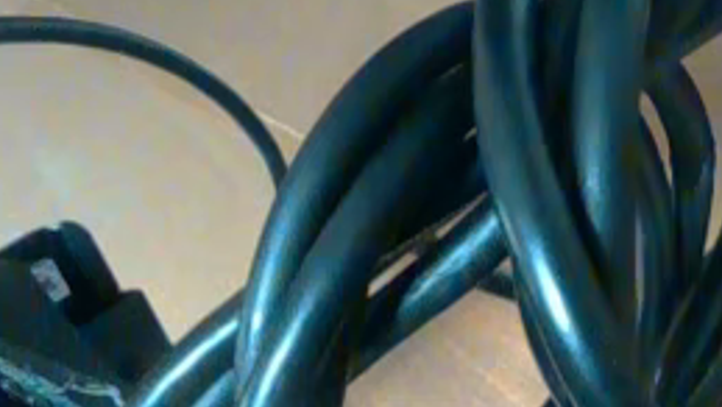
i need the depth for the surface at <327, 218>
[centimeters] The camera is 9.4cm from the surface at <327, 218>.
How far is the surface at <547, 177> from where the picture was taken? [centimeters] It's about 8.3cm away.
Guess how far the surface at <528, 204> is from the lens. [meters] 0.082m or so.
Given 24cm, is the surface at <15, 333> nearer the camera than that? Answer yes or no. Yes
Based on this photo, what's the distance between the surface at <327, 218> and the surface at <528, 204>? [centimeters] Estimated: 2.2cm.
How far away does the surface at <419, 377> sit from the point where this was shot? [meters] I'd estimate 0.843m.
